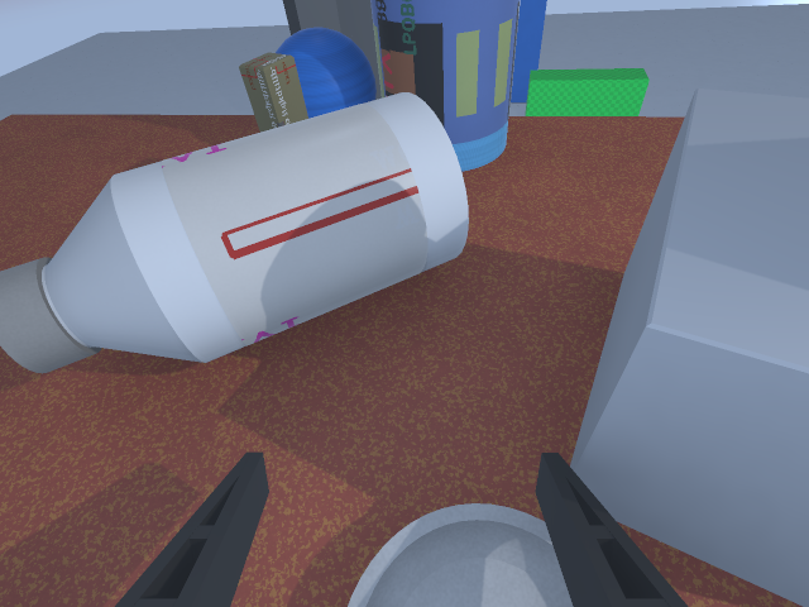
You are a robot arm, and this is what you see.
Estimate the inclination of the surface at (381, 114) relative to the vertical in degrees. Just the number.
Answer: 82
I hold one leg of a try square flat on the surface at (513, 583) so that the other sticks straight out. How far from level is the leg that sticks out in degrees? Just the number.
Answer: 90
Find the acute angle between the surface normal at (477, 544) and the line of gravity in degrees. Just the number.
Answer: 44
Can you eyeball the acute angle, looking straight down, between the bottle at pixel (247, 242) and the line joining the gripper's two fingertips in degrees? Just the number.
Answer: 28
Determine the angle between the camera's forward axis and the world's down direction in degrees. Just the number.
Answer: 44
